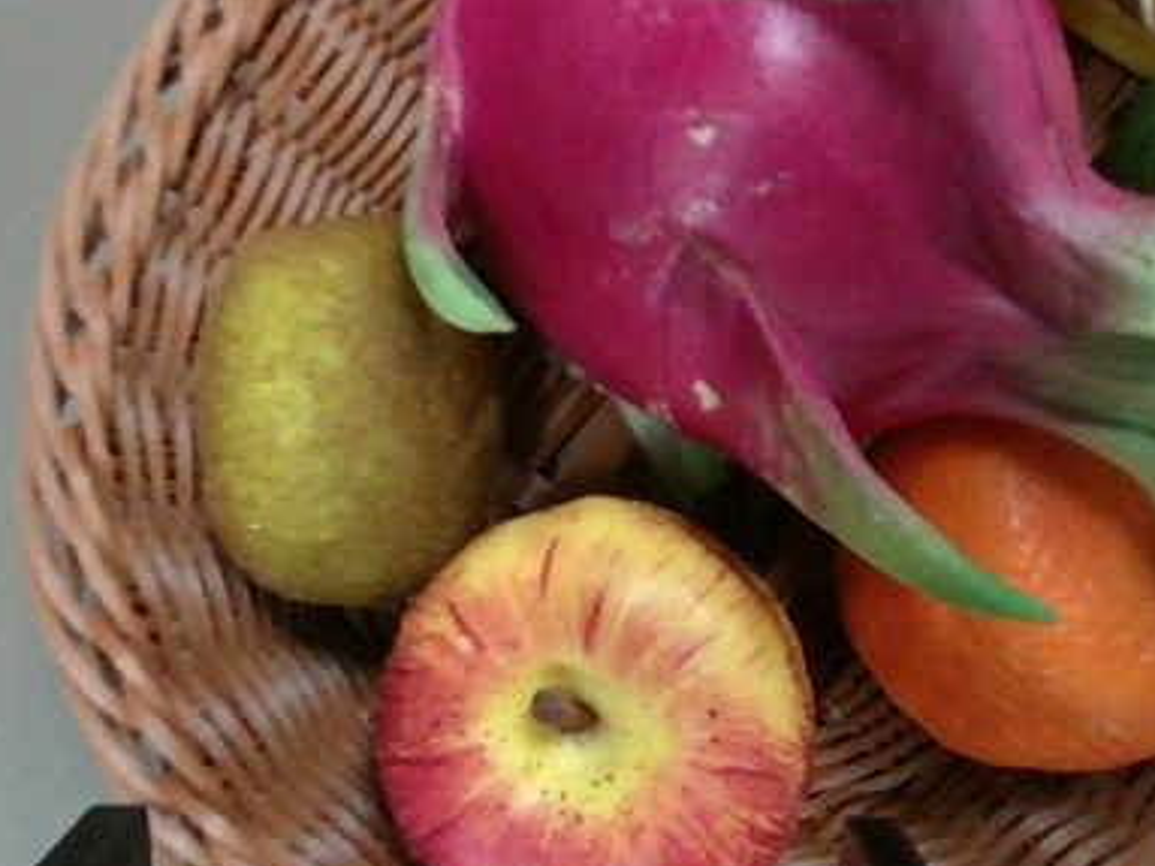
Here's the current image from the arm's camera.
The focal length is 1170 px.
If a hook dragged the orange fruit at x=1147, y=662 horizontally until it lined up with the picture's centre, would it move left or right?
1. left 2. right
1

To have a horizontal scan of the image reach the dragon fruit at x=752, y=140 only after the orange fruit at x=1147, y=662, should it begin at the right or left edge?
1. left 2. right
2

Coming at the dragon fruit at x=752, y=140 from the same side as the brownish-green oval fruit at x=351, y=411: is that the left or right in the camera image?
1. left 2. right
1

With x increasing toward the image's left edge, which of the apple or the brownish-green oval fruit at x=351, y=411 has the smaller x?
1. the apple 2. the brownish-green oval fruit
1

